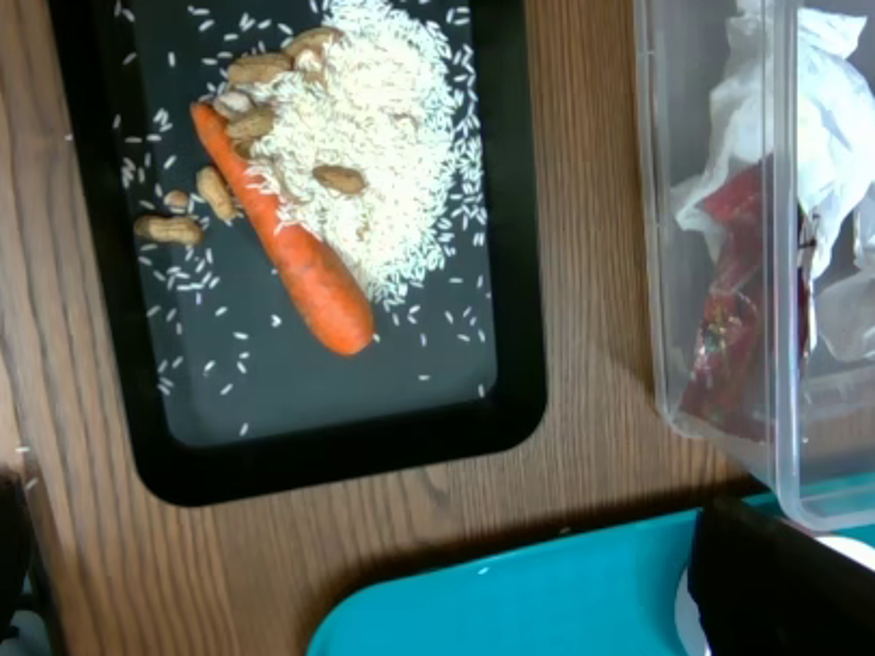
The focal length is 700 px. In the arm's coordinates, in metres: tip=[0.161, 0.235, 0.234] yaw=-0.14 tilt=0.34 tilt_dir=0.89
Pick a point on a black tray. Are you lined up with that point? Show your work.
Black tray: at (434, 400)
Going straight down, the gripper lands at: (267, 266)
Gap right in the image ≈ 0.084 m
Gap up in the image ≈ -0.070 m
Image right, in the arm's axes = (cos(yaw), sin(yaw)) = (cos(-0.14), sin(-0.14)) = (0.990, -0.140)
Image up, in the arm's axes = (-sin(yaw), cos(yaw)) = (0.140, 0.990)
Move = gap right · image right + gap up · image up = 0.084 · (0.990, -0.140) + (-0.070) · (0.140, 0.990) = (0.073, -0.081) m
Goal = tip + move = (0.161, 0.235) + (0.073, -0.081) = (0.234, 0.154) m
Distance to move = √(0.073² + (-0.081)²) = 0.109 m
Lined up (within 0.02 m)? 0.109 ≥ 0.02, so no
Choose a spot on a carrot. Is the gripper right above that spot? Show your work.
Carrot: at (328, 298)
Going straight down, the gripper lands at: (267, 266)
Gap right in the image ≈ 0.026 m
Gap up in the image ≈ -0.012 m
Image right, in the arm's axes = (cos(yaw), sin(yaw)) = (cos(-0.14), sin(-0.14)) = (0.990, -0.140)
Image up, in the arm's axes = (-sin(yaw), cos(yaw)) = (0.140, 0.990)
Move = gap right · image right + gap up · image up = 0.026 · (0.990, -0.140) + (-0.012) · (0.140, 0.990) = (0.024, -0.016) m
Goal = tip + move = (0.161, 0.235) + (0.024, -0.016) = (0.185, 0.219) m
Distance to move = √(0.024² + (-0.016)²) = 0.029 m
Lined up (within 0.02 m)? 0.029 ≥ 0.02, so no
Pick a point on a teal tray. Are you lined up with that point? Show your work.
Teal tray: at (567, 598)
Going straight down, the gripper lands at: (267, 266)
Gap right in the image ≈ 0.166 m
Gap up in the image ≈ -0.191 m
Image right, in the arm's axes = (cos(yaw), sin(yaw)) = (cos(-0.14), sin(-0.14)) = (0.990, -0.140)
Image up, in the arm's axes = (-sin(yaw), cos(yaw)) = (0.140, 0.990)
Move = gap right · image right + gap up · image up = 0.166 · (0.990, -0.140) + (-0.191) · (0.140, 0.990) = (0.138, -0.212) m
Goal = tip + move = (0.161, 0.235) + (0.138, -0.212) = (0.299, 0.023) m
Distance to move = √(0.138² + (-0.212)²) = 0.253 m
Lined up (within 0.02 m)? 0.253 ≥ 0.02, so no
